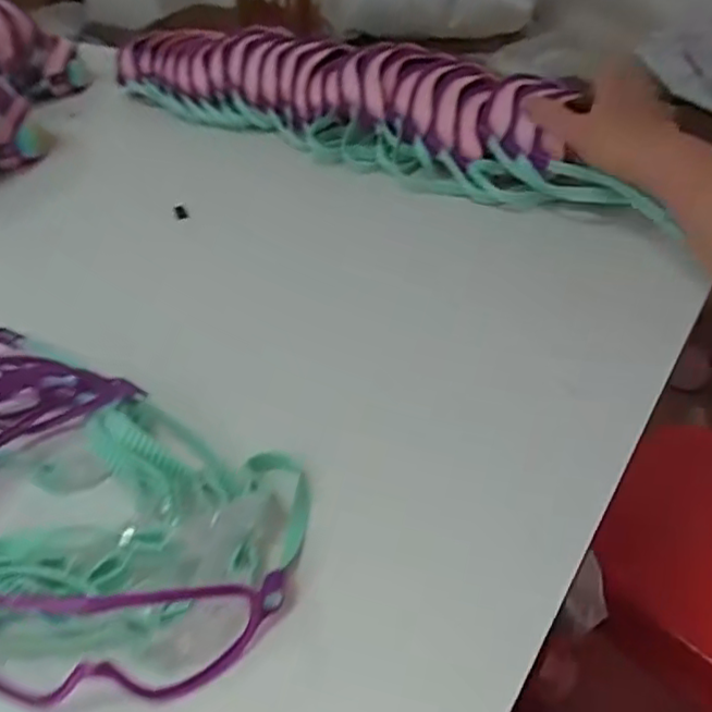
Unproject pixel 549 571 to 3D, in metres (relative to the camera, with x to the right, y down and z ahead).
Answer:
(0.253, 0.282, 0.903)

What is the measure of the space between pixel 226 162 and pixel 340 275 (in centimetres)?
16.7

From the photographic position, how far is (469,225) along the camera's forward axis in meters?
0.671

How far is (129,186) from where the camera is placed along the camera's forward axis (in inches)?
26.32

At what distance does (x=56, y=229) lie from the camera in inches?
25.96

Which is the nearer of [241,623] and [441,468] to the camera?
[241,623]

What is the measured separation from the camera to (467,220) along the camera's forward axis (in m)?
0.668

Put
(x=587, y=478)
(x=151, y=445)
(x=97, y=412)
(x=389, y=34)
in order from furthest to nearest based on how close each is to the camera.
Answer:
1. (x=389, y=34)
2. (x=587, y=478)
3. (x=97, y=412)
4. (x=151, y=445)

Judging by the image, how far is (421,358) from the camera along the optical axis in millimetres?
810

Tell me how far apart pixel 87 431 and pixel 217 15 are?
2271mm

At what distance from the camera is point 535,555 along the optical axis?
2.979 feet

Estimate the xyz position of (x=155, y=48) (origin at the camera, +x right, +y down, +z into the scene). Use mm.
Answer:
(-267, -408, 916)

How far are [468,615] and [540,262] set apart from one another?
0.493 meters

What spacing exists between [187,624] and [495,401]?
1.929 ft

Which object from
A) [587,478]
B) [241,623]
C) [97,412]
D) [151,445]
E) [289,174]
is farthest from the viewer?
[587,478]

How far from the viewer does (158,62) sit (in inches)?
36.15

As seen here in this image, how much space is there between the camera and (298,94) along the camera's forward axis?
30.22 inches

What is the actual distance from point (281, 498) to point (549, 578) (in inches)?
24.81

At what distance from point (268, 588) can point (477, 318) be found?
0.494 m

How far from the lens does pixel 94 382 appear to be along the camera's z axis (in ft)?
1.425

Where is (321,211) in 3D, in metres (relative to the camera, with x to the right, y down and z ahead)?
(-0.036, -0.150, 0.715)

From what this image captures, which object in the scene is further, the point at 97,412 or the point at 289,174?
the point at 289,174

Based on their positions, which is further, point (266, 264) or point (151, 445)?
point (266, 264)
